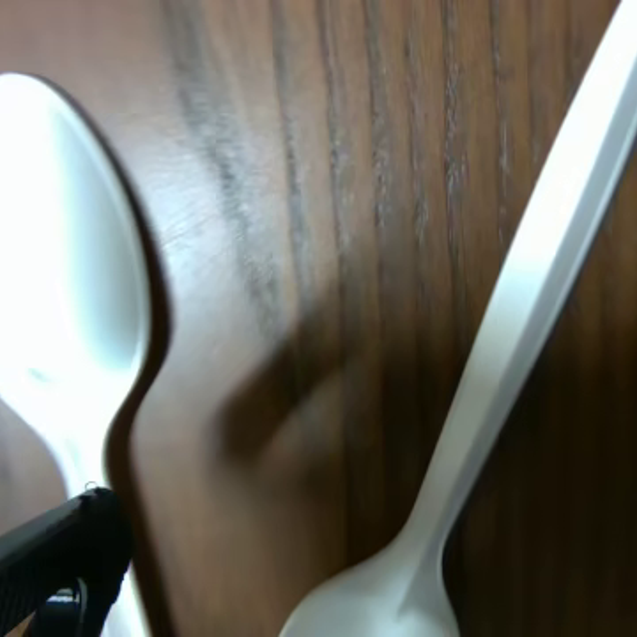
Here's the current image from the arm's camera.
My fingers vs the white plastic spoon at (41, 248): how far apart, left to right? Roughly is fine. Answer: 6 cm to the left.
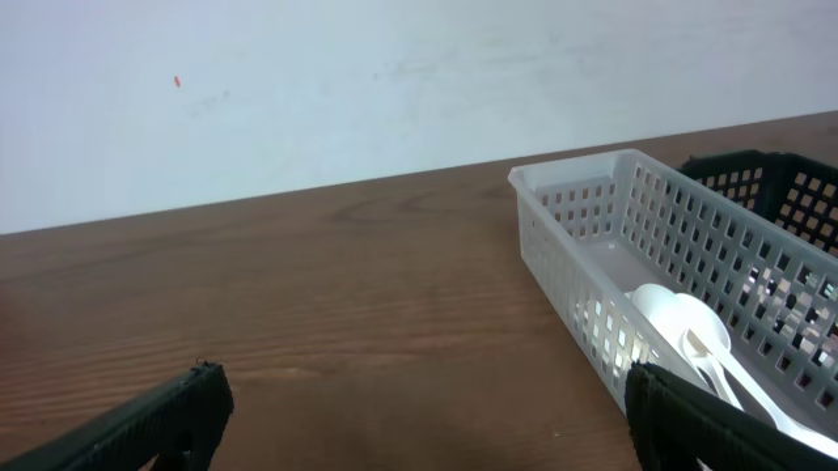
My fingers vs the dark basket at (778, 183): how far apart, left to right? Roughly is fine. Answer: 31 cm to the right.
